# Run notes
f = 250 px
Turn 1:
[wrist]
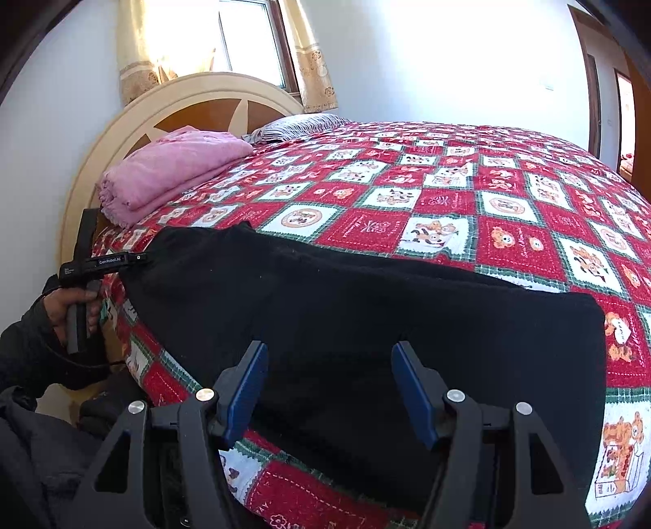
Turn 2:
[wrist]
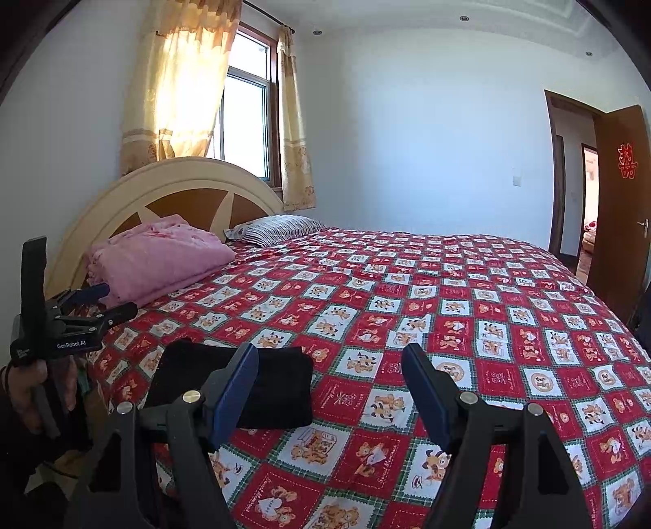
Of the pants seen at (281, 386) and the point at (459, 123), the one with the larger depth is the point at (459, 123).
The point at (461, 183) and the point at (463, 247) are 1.226 m apart.
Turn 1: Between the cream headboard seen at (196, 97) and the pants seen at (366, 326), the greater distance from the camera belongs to the cream headboard.
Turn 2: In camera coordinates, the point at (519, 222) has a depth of 1.825 m.
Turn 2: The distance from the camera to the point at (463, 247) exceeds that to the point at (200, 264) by 0.304 m.
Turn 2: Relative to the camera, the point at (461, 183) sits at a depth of 1.980 m.
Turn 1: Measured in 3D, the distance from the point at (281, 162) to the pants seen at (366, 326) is 0.663 m.
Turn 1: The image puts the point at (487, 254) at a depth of 0.197 m.
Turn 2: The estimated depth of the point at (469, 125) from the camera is 1.726 m.
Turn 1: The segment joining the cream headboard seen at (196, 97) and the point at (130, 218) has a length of 0.837 m.
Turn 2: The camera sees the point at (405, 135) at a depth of 2.027 m.
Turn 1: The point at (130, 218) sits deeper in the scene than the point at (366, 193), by 0.198 m.
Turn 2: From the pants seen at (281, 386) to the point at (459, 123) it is 2.513 m.
